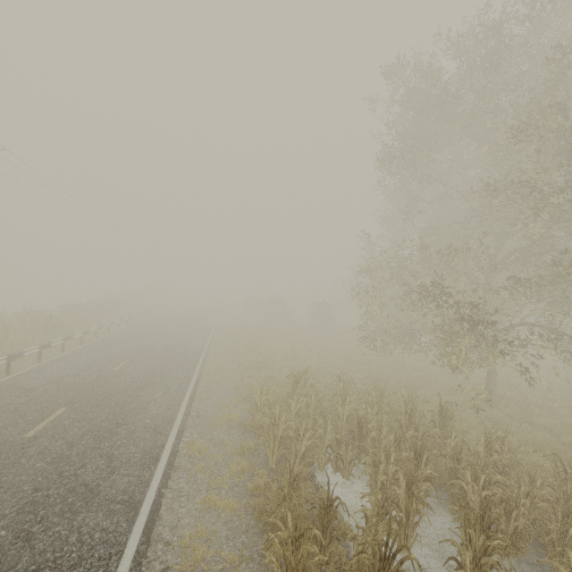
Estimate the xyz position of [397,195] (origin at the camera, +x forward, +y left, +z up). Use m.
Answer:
(23.23, -9.04, 7.37)

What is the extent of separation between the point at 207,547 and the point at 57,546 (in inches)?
95.8

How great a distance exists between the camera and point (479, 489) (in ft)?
15.9

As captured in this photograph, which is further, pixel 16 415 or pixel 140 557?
pixel 16 415

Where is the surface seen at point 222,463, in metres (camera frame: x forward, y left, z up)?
(7.60, 1.67, -4.72)

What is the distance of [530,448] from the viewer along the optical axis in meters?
9.49

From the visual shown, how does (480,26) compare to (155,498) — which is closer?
(155,498)

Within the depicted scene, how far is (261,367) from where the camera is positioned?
15.7 meters

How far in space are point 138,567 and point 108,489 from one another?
199 cm

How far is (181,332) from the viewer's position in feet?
79.3

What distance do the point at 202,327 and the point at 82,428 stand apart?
1958cm

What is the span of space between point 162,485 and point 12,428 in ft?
16.4

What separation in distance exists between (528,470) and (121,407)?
37.9 ft

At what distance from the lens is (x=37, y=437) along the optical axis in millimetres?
7562

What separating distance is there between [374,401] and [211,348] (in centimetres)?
1402

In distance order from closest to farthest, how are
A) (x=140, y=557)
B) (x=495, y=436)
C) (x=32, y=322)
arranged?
(x=140, y=557), (x=495, y=436), (x=32, y=322)

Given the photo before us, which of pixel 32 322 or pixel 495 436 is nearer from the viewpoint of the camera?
pixel 495 436

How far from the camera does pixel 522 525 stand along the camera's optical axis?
5.46 m

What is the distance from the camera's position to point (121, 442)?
774 cm

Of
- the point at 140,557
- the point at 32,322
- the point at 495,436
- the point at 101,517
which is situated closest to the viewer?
the point at 140,557

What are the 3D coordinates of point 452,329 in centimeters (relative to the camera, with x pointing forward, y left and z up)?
(1068, -622, -162)
